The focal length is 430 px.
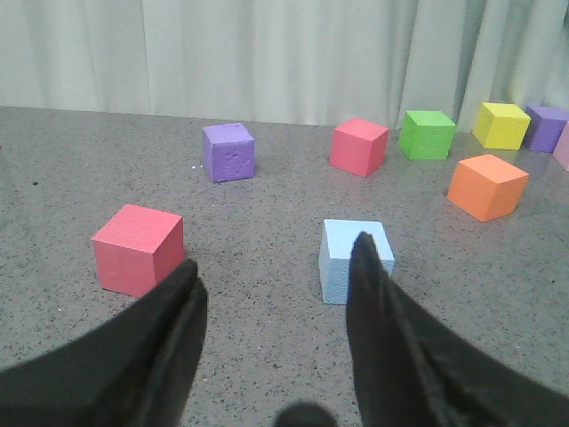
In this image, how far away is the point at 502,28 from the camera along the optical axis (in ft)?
2.311

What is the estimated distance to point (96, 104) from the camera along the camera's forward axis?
30.74 inches

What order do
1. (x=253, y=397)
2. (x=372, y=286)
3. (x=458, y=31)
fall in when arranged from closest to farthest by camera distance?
(x=372, y=286)
(x=253, y=397)
(x=458, y=31)

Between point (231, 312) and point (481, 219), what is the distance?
13.60 inches

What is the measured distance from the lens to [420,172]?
66.5 cm

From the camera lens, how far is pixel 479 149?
2.440 ft

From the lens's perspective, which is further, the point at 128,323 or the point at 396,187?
the point at 396,187

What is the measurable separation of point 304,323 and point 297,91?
47.2 centimetres

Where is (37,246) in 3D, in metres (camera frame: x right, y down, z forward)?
(-0.264, 0.057, 0.469)

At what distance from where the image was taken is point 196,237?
49.9cm

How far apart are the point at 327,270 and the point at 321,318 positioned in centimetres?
4.5

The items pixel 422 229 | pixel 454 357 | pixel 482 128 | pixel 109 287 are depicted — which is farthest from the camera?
pixel 482 128

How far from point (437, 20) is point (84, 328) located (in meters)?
0.646

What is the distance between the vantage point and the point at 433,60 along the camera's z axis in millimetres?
726

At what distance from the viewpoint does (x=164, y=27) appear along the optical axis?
706 millimetres

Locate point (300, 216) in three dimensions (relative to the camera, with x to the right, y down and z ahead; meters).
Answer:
(0.020, 0.029, 0.547)

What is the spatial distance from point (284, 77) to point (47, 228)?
1.452ft

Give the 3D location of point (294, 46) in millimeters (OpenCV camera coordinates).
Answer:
(16, -244, 727)

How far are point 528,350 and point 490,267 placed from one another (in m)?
0.110

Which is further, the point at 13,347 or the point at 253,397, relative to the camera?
the point at 13,347

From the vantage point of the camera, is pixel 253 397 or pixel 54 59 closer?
pixel 253 397

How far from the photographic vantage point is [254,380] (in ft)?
1.153

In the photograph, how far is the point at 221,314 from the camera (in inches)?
15.97
